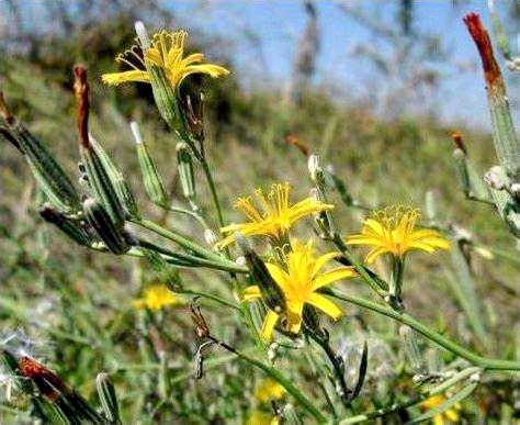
1. So how long's the flower bud at <149, 170>, in cm?
1.3 cm
2. How far is it from the flower bud at <149, 170> over to the yellow petal at <125, 77>, in cm?
1.4 cm
3. The yellow petal at <125, 77> — depth?
A: 76.4 cm
B: 37.0 cm
C: 17.9 cm
D: 8.7 cm
C
